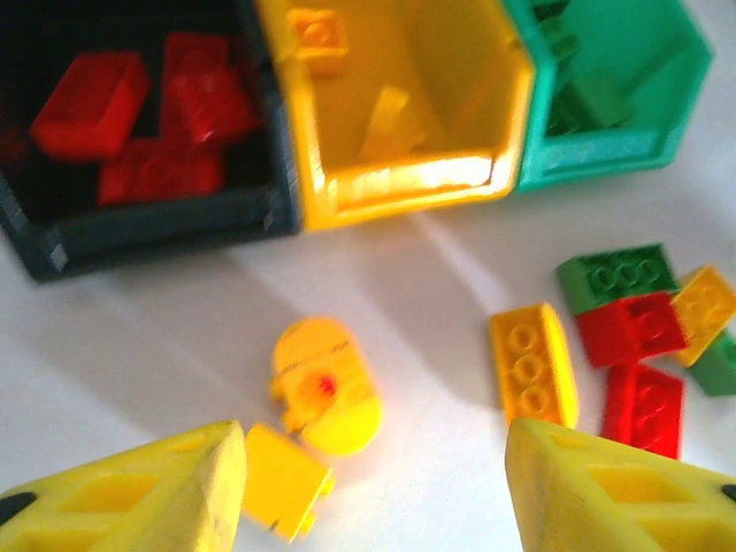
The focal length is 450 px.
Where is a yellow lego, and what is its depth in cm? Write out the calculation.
Position in the image: (527, 336)
Endpoints: (498, 377), (570, 363)
Span in the image = sqrt((570 - 498)^2 + (377 - 363)^2) = 73 px
Real span ≈ 3.7 cm
Distance from the camera = focal length * real span / span in the image = 450 * 3.7 / 73 = 22.8 cm
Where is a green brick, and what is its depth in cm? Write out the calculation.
Position in the image: (596, 278)
Endpoints: (563, 288), (668, 265)
Span in the image = sqrt((668 - 563)^2 + (288 - 265)^2) = 107 px
Real span ≈ 6.7 cm
Distance from the camera = focal length * real span / span in the image = 450 * 6.7 / 107 = 28.2 cm
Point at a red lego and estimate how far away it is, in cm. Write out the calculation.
Position in the image: (85, 121)
Endpoints: (60, 83), (131, 129)
Span in the image = sqrt((131 - 60)^2 + (129 - 83)^2) = 85 px
Real span ≈ 3.9 cm
Distance from the camera = focal length * real span / span in the image = 450 * 3.9 / 85 = 20.6 cm
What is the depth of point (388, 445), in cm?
22.8
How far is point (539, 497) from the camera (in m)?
0.077
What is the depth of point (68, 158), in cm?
21.3
